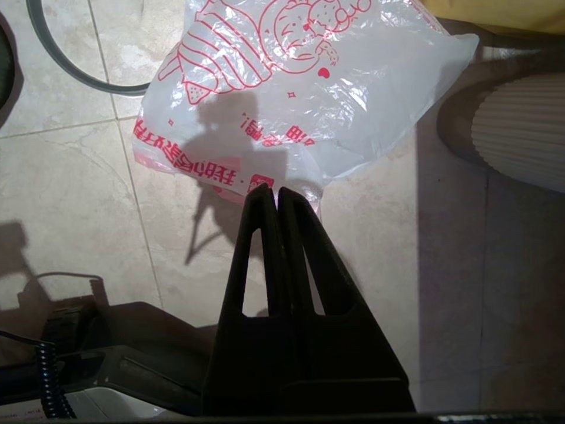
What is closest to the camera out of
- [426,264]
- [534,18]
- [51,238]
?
[534,18]

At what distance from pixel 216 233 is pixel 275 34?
332 mm

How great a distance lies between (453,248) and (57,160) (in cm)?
71.4

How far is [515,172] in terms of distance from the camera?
0.549 meters

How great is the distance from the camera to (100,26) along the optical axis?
1.740ft

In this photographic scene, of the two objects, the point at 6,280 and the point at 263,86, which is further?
the point at 6,280

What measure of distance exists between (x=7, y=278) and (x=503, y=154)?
0.803 metres

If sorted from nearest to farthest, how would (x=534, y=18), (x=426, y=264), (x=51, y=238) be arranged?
1. (x=534, y=18)
2. (x=51, y=238)
3. (x=426, y=264)

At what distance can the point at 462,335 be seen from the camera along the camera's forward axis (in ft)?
2.612

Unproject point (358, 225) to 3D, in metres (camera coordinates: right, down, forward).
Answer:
(0.134, 0.025, 0.695)

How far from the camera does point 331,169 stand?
0.578 meters

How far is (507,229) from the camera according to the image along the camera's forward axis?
29.38 inches

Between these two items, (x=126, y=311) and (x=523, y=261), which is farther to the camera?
(x=523, y=261)

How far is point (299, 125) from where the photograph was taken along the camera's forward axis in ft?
1.635

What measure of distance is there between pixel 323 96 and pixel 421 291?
449mm

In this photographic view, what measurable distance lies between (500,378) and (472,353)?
101mm

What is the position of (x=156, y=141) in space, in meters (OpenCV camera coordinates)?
(-0.182, -0.102, 0.533)

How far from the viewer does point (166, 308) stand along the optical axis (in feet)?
2.221

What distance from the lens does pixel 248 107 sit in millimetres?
495

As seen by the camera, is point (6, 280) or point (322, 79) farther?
point (6, 280)

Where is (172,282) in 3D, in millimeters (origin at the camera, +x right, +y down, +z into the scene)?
(-199, 128, 665)

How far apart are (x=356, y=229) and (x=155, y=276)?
37.1 cm

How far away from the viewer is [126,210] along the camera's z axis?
61.8cm
